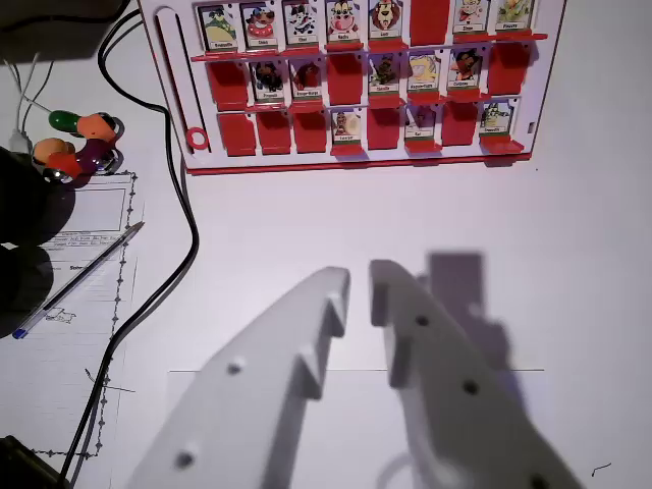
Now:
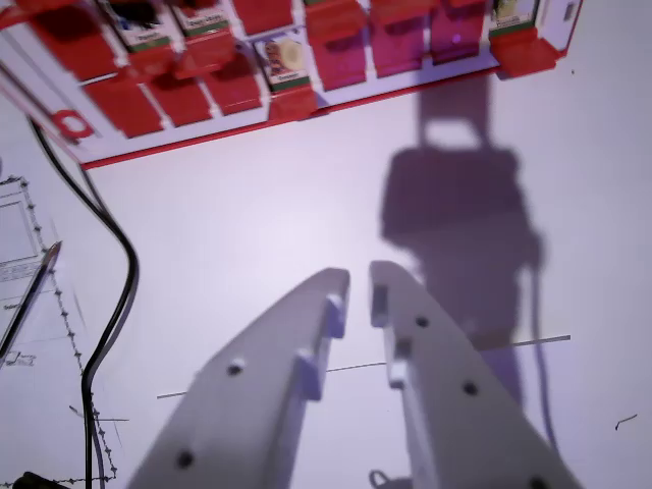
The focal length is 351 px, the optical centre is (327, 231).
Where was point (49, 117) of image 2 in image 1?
[185, 130]
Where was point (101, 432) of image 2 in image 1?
[103, 401]
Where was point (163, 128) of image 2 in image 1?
[255, 154]
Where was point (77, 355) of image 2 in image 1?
[115, 319]
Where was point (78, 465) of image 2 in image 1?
[67, 435]
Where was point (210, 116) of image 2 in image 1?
[288, 152]
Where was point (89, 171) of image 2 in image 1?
[188, 175]
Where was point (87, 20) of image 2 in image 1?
[241, 77]
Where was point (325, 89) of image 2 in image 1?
[369, 148]
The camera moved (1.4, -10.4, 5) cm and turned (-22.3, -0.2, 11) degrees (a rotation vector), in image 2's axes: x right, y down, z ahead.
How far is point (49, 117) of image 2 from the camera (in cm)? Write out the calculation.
In image 1: (185, 130)
Lens distortion: small
With the camera's turn undone = (185, 130) rotated by (22.3, 0.2, -11) degrees = (123, -6)
Shift in y = -6 - 117 = -123 px
Pixels from centre = -6 - 231 = -237 px
Depth = (focal length × move down - pixels from centre × move ahead) / shift = (351 × (-10.4) - (-237) × 5) / (-123) = (-3650.4 - (-1185)) / (-123) = -2465.4 / (-123) = 20.0 cm
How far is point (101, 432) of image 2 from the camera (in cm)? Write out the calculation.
In image 1: (103, 401)
Lens distortion: small
With the camera's turn undone = (103, 401) rotated by (22.3, 0.2, -11) degrees = (151, 287)
Shift in y = 287 - 432 = -145 px
Pixels from centre = 287 - 231 = 56 px
Depth = (focal length × move down - pixels from centre × move ahead) / shift = (351 × (-10.4) - 56 × 5) / (-145) = (-3650.4 - 280) / (-145) = -3930.4 / (-145) = 27.1 cm
